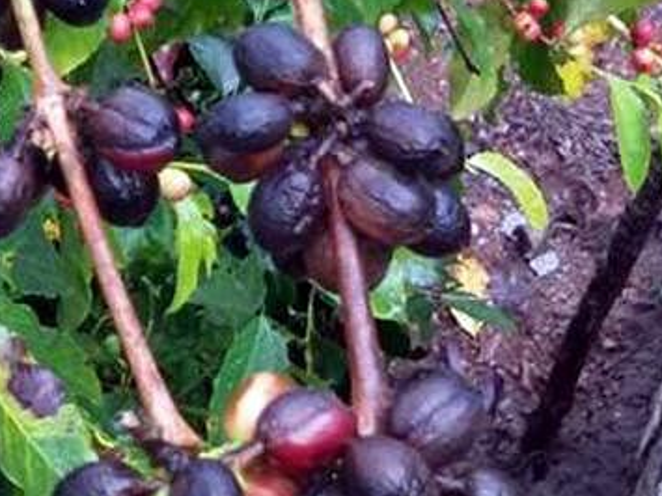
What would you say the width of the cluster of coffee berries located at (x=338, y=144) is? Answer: 38 mm
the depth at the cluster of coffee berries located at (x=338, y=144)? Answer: 311 mm
